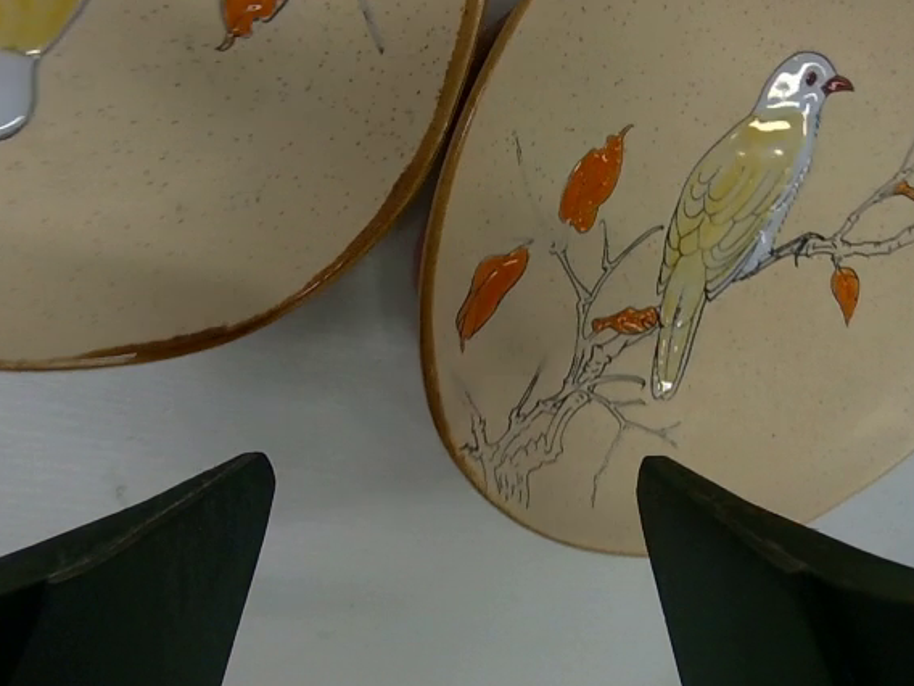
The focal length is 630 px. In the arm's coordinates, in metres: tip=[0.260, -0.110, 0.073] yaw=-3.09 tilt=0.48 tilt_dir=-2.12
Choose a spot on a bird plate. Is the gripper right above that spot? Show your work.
Bird plate: at (742, 272)
Going straight down, the gripper lands at: (434, 419)
Gap right in the image ≈ 0.099 m
Gap up in the image ≈ 0.029 m
Image right, in the arm's axes = (cos(yaw), sin(yaw)) = (cos(-3.09), sin(-3.09)) = (-0.999, -0.052)
Image up, in the arm's axes = (-sin(yaw), cos(yaw)) = (0.052, -0.999)
Move = gap right · image right + gap up · image up = 0.099 · (-0.999, -0.052) + 0.029 · (0.052, -0.999) = (-0.097, -0.034) m
New position = tip + move = (0.260, -0.110) + (-0.097, -0.034) = (0.163, -0.144) m
Distance to move = √((-0.097)² + (-0.034)²) = 0.103 m
Lined up (within 0.02 m)? 0.103 ≥ 0.02, so no
